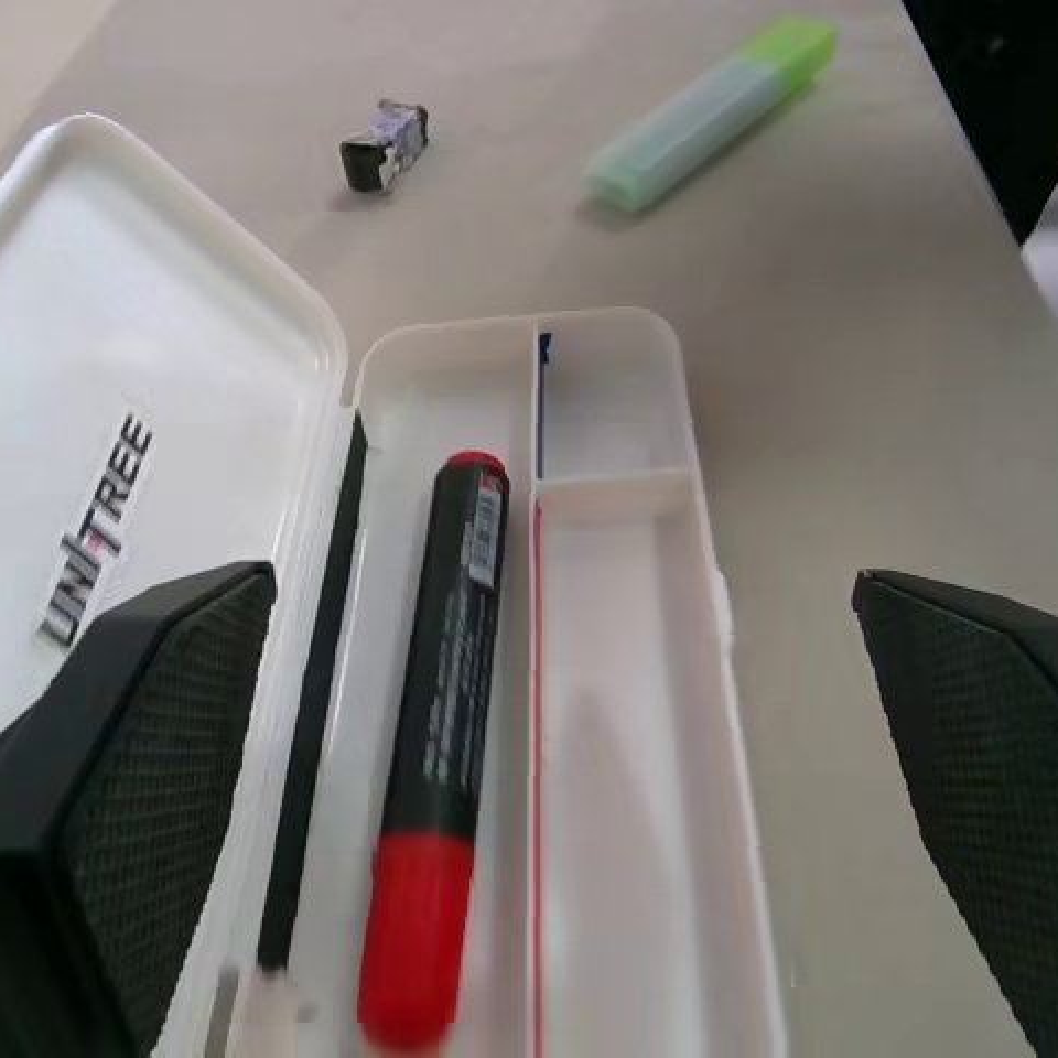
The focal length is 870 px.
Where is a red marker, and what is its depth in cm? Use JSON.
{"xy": [424, 865], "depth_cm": 14.6}
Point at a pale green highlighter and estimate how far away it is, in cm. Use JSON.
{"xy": [657, 153], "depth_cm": 29.8}
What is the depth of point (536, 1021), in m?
0.139
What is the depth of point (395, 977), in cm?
13.7
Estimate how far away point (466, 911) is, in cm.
15.0
